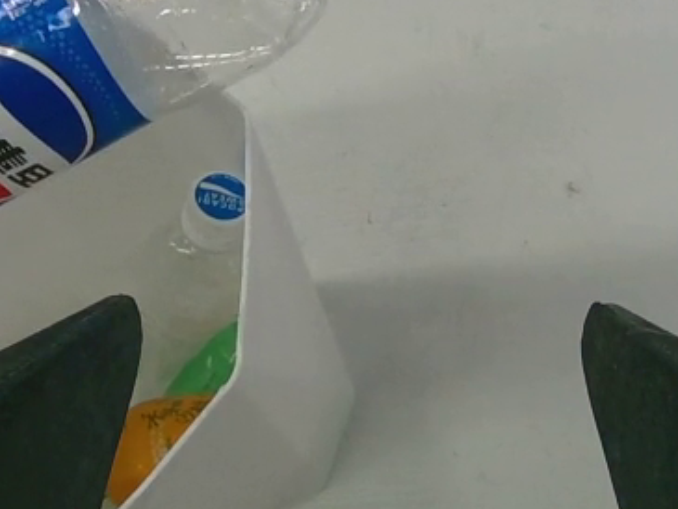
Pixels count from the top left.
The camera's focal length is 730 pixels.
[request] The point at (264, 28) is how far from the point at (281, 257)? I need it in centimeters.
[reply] 8.7 cm
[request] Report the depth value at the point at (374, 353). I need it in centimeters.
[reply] 49.7 cm
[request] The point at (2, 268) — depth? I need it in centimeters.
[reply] 36.6 cm
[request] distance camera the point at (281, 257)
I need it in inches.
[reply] 10.4 in
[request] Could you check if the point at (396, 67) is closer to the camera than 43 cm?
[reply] no
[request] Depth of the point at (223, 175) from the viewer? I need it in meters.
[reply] 0.323 m
